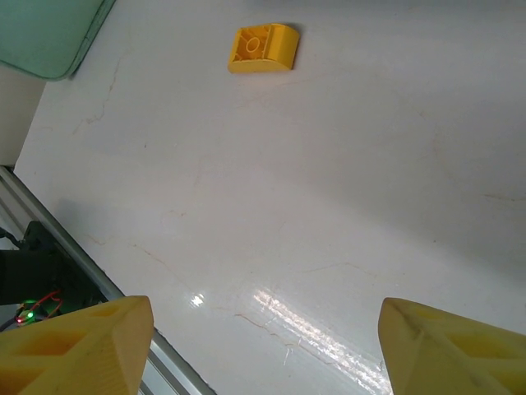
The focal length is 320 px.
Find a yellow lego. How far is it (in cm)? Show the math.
Position in the image: (264, 47)
Edge pixels: (232, 48), (297, 46)
Size in pixels = sqrt((297 - 232)**2 + (48 - 46)**2) = 65 px
Actual size ~ 5.6 cm
Depth = focal length * actual size / size in pixels = 320 * 5.6 / 65 = 27.6 cm
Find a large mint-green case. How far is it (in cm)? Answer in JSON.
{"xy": [46, 34], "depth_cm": 42.5}
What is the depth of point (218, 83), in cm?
31.2
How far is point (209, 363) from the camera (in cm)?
26.4
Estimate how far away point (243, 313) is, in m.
0.254
